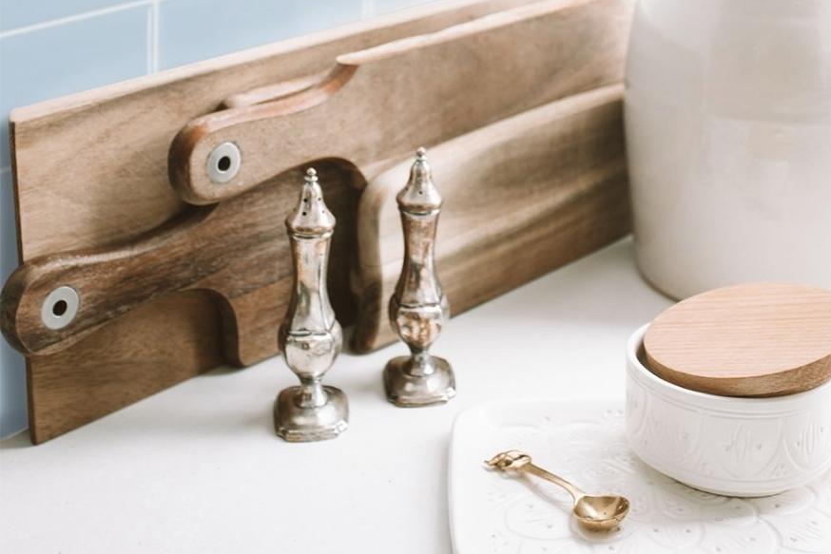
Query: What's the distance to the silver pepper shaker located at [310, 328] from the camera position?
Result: 1.095 m
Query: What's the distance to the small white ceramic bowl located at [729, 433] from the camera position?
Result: 1.027 m
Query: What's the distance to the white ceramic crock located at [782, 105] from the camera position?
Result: 1.160 m
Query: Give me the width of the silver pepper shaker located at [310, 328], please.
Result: 0.029 m
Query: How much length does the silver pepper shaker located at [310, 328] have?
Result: 0.132 m
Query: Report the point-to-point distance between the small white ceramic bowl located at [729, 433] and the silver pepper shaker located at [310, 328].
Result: 0.212 m
